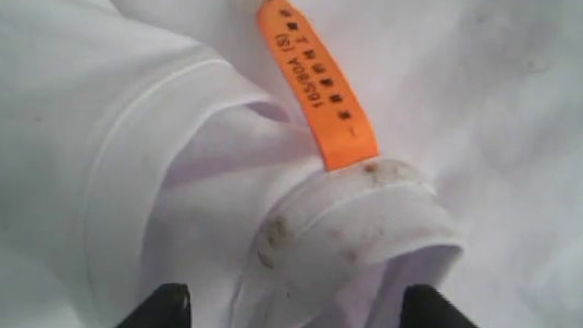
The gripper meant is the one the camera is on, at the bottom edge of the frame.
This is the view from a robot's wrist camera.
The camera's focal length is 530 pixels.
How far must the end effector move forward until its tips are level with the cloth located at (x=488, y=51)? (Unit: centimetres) About 4.3 cm.
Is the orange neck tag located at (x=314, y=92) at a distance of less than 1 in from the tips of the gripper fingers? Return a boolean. False
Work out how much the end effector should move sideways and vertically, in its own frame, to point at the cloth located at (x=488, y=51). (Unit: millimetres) 52 mm right; 53 mm up.
